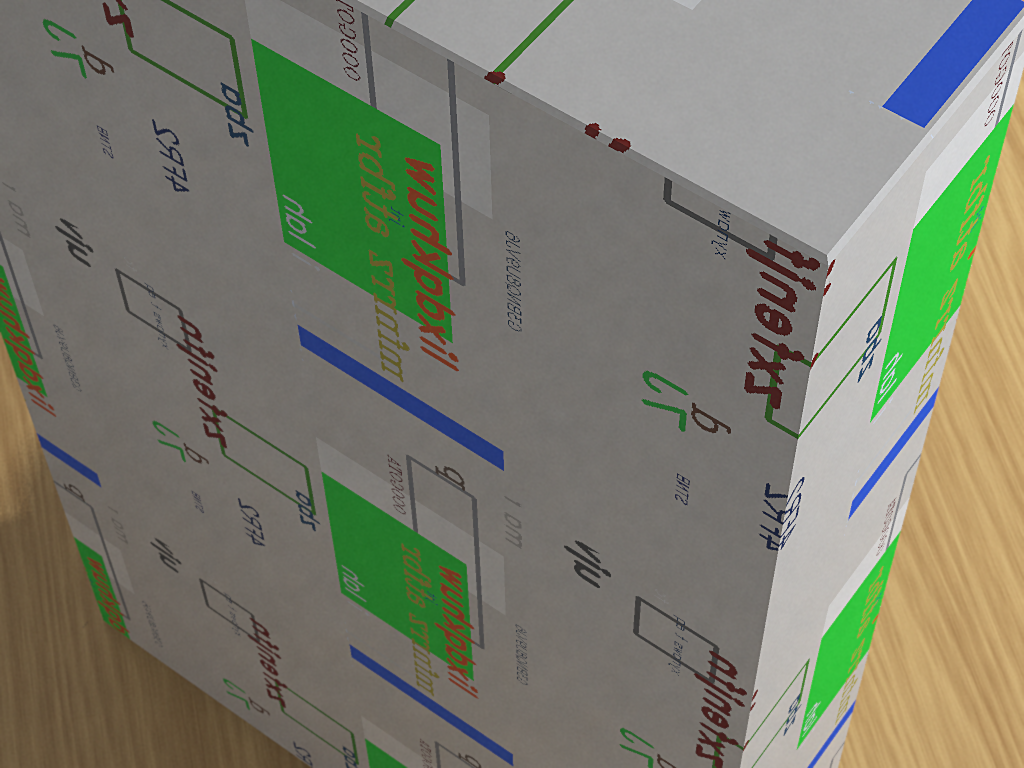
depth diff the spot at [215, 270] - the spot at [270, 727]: -7 inches.
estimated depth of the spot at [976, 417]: 24 inches.
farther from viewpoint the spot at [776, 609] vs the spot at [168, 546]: The spot at [168, 546].
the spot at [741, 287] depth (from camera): 11 inches.
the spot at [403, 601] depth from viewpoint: 17 inches.
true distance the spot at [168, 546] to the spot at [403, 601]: 4 inches.
